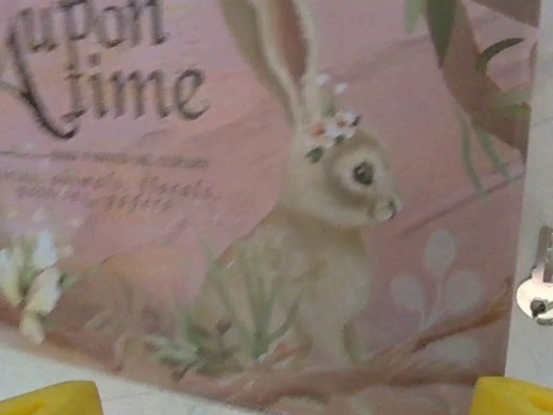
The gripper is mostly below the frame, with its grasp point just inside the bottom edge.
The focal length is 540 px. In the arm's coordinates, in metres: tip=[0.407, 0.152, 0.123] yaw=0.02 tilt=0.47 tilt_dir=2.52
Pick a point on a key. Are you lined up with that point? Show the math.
Key: pixel (538, 295)
Going straight down, the gripper lands at: (325, 350)
Error right in the image ≈ 0.046 m
Error up in the image ≈ -0.012 m (measured parallel to the ground, though from here the point appears above the landing spot)
Image right, in the arm's axes = (cos(yaw), sin(yaw)) = (cos(0.02), sin(0.02)) = (1.000, 0.020)
Image up, in the arm's axes = (-sin(yaw), cos(yaw)) = (-0.020, 1.000)
Move = error right × image right + error up × image up = 0.046 × (1.000, 0.020) + (-0.012) × (-0.020, 1.000) = (0.046, -0.011) m
Goal = tip + move = (0.407, 0.152) + (0.046, -0.011) = (0.453, 0.141) m
Length of the move = √(0.046² + (-0.011)²) = 0.047 m
Lined up (within 0.02 m)? 0.047 ≥ 0.02, so no
